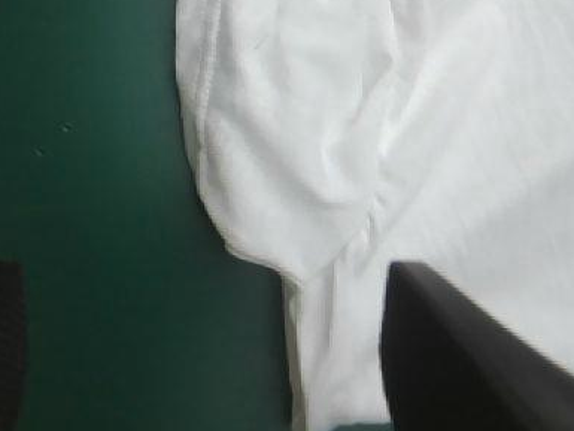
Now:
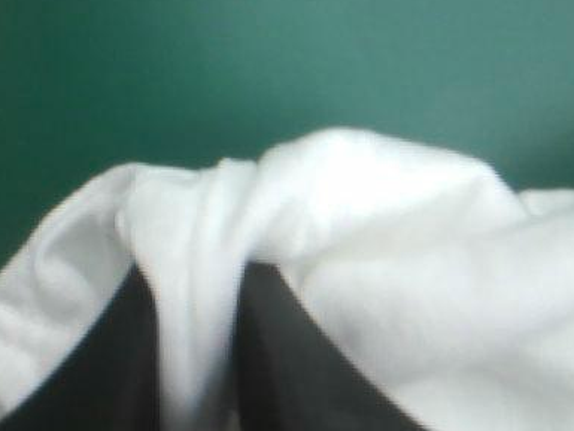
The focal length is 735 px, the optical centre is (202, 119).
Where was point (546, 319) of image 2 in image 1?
out of view
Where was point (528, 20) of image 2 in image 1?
out of view
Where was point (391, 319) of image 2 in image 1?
out of view
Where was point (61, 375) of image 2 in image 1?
on the gripper
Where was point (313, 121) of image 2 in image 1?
out of view
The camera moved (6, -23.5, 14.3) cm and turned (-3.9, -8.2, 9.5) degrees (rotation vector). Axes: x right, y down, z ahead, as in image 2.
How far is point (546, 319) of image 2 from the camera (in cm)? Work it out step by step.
In image 1: out of view, so can't triangulate
Estimated depth ≈ 12.2 cm
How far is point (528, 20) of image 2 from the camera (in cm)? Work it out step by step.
In image 1: out of view, so can't triangulate
Estimated depth ≈ 13.8 cm
